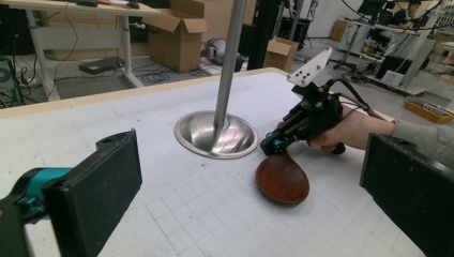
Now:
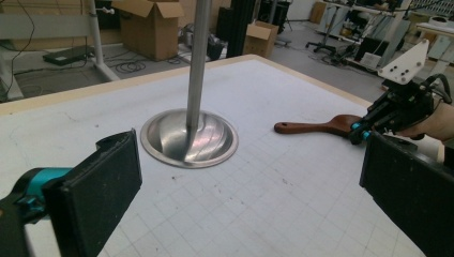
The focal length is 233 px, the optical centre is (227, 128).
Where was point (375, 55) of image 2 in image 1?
[397, 73]
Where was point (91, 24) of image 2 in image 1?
[123, 37]
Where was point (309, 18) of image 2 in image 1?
[330, 36]
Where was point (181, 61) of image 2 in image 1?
[203, 73]
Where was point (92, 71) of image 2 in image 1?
[121, 80]
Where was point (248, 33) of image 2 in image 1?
[269, 49]
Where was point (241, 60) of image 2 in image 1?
[262, 72]
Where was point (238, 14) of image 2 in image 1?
[260, 30]
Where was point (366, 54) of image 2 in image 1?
[388, 72]
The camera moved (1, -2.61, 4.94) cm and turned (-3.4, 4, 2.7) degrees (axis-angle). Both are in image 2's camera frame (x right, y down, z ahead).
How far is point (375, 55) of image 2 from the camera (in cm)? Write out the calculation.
Same point in image 1: (397, 73)
Lens distortion: small
Without the rotation = (397, 73) rotated by (3.4, -4, -2.7) degrees = (373, 54)
Shift in x = 373 − 375 = -2 px, too small to triangulate
Depth ≈ 314.4 cm
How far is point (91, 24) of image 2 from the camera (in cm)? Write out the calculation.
Same point in image 1: (123, 37)
Lens distortion: small
Without the rotation = (123, 37) rotated by (3.4, -4, -2.7) degrees = (95, 23)
Shift in x = 95 − 91 = 4 px, too small to triangulate
Depth ≈ 173.2 cm
